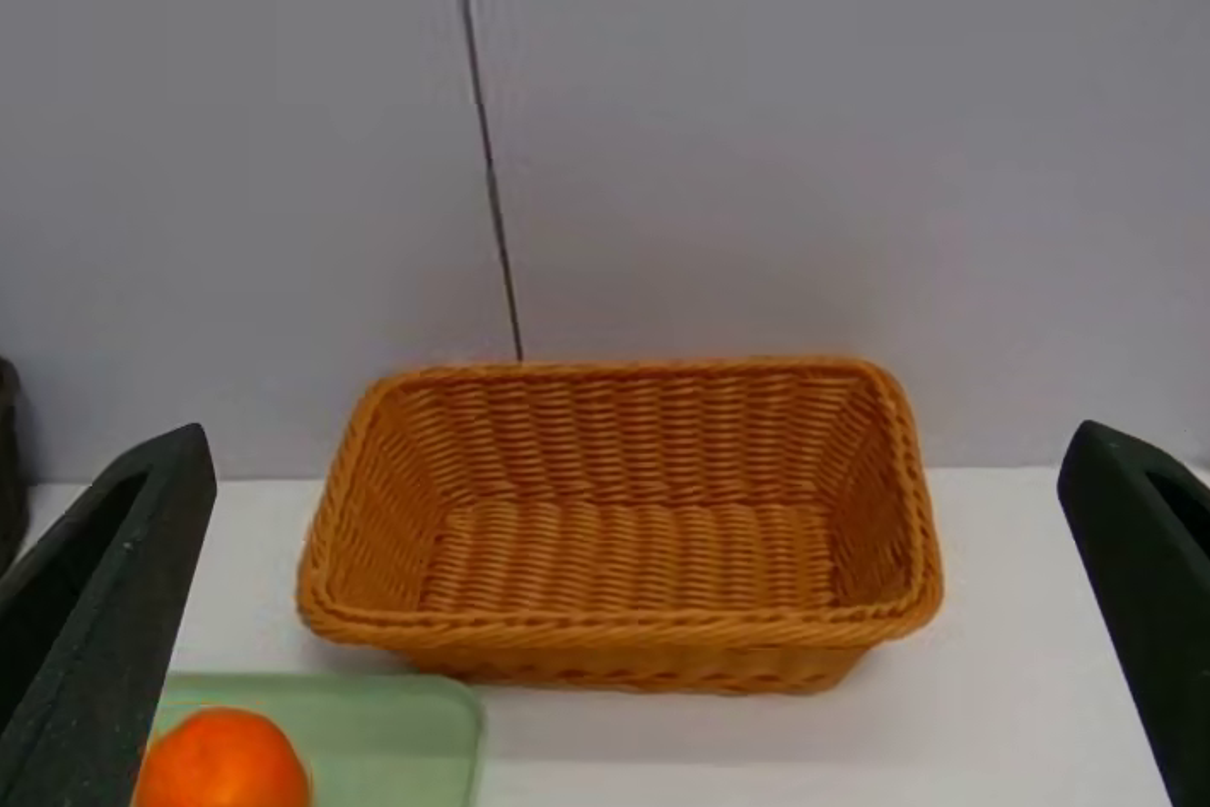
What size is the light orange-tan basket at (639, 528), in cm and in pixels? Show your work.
Actual size ~ 28.8 cm
Opposite edges: (313, 525), (932, 525)
Apparent size = 932 - 313 = 619 px
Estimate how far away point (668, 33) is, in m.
0.491
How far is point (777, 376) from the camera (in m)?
0.588
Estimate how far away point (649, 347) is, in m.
0.611
